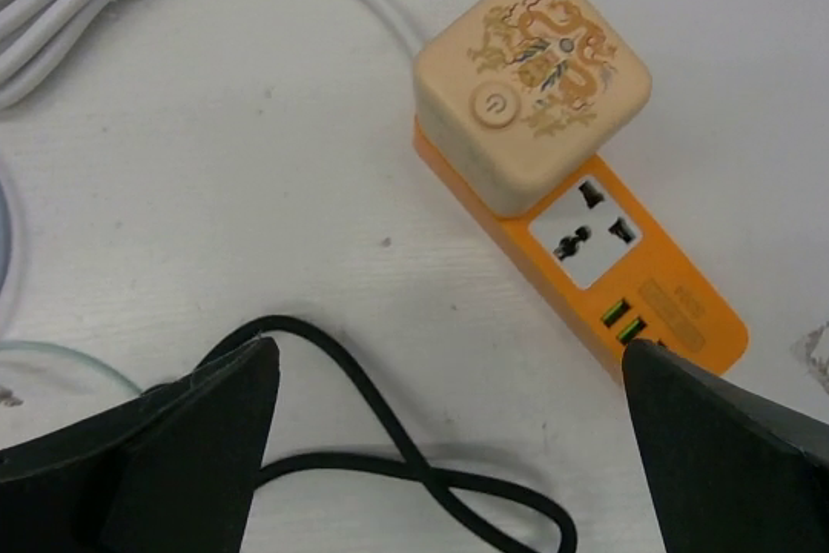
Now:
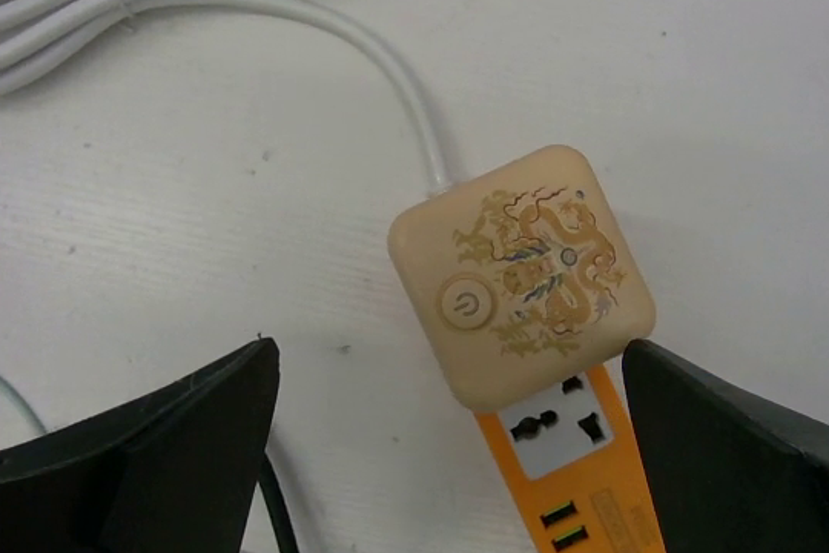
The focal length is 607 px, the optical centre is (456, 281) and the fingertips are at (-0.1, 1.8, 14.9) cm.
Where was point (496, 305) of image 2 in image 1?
[519, 100]
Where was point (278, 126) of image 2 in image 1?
[270, 65]
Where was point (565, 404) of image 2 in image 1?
[594, 217]
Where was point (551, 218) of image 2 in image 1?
[544, 18]
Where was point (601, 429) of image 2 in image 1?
[630, 231]
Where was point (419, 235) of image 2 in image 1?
[440, 63]
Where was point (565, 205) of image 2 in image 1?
[551, 4]
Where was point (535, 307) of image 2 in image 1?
[551, 94]
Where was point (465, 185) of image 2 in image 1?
[465, 13]
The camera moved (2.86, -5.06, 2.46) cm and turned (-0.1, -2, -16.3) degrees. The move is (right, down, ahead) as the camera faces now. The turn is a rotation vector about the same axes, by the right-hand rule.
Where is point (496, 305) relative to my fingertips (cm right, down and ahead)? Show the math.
Same point in image 1: (519, 100)
Lens distortion: small
Corrected for the turn = (519, 100) rotated by (0.1, 2, 16.3) degrees = (589, 126)
Shift in y = 126 - 305 = -179 px
Pixels from centre = 126 - 281 = -155 px
Depth = (focal length * move down - pixels from centre * move ahead) / shift = (607 * (-5.06) - (-155) * 2.46) / (-179) = (-3071.42 - (-381.3)) / (-179) = -2690.12 / (-179) = 15.0 cm
Right of the camera = (x - centre x) * depth / focal length = (496 - 456) * 15.0 / 607 = 1.0 cm
Down from the camera = (y - centre y) * depth / focal length = (305 - 281) * 15.0 / 607 = 0.6 cm
From the fingertips = (right, down, depth) - fingertips = (1.0, 0.6, 15.0) - (-0.1, 1.8, 14.9) = (1.1, -1.2, 0.1) cm
Is that point where the fingertips would close? maybe
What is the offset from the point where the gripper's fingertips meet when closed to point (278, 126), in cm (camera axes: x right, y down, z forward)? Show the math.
Same point in image 1: (270, 65)
Lens distortion: small
Corrected for the turn = (270, 65) rotated by (0.1, 2, 16.3) degrees = (360, 25)
Shift in y = 25 - 126 = -101 px
Pixels from centre = 25 - 281 = -256 px
Depth = (focal length * move down - pixels from centre * move ahead) / shift = (607 * (-5.06) - (-256) * 2.46) / (-101) = (-3071.42 - (-629.76)) / (-101) = -2441.66 / (-101) = 24.2 cm
Right of the camera = (x - centre x) * depth / focal length = (278 - 456) * 24.2 / 607 = -7.1 cm
Down from the camera = (y - centre y) * depth / focal length = (126 - 281) * 24.2 / 607 = -6.2 cm
From the fingertips = (right, down, depth) - fingertips = (-7.1, -6.2, 24.2) - (-0.1, 1.8, 14.9) = (-7.0, -8.0, 9.3) cm
Is that point where the fingertips would close? no
